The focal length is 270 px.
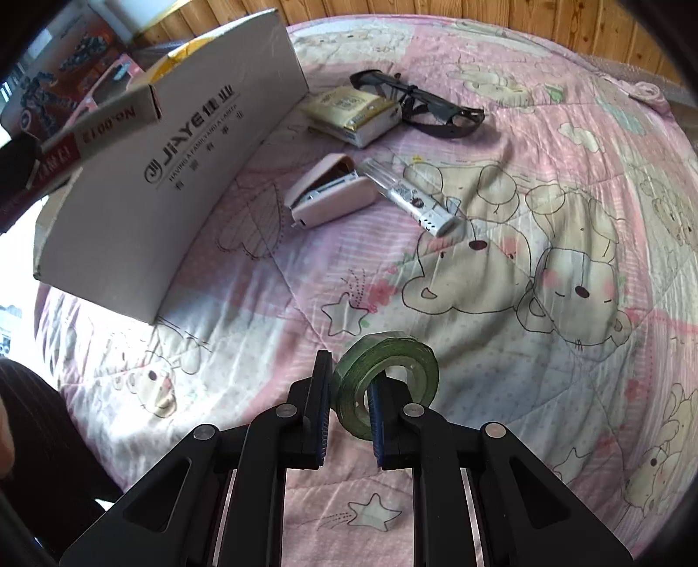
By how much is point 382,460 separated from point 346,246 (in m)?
0.13

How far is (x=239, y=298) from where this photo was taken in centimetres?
17.7

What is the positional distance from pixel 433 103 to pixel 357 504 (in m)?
0.29

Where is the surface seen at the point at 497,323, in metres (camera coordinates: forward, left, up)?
(0.135, -0.087, -0.020)

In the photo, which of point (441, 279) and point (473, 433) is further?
point (441, 279)

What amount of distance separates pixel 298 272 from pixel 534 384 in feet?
0.53

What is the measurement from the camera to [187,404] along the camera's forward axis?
15.7 centimetres

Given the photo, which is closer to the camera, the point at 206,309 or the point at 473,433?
the point at 473,433

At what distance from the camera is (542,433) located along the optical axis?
0.349 feet

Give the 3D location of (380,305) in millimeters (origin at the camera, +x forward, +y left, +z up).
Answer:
(154, -20, -10)

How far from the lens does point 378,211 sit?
0.18 meters

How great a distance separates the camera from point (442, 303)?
146 mm

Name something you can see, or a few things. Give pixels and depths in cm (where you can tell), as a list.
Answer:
- cardboard box (175, 175): 16.2 cm
- pink stapler (332, 196): 16.5 cm
- green tape roll (410, 353): 10.7 cm
- clear tube (410, 196)
- beige packet (354, 114): 18.2 cm

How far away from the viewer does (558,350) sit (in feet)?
0.40

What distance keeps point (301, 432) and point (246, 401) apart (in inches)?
3.66

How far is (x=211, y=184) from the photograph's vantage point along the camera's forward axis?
20.0 centimetres

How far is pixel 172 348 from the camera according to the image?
6.95 inches
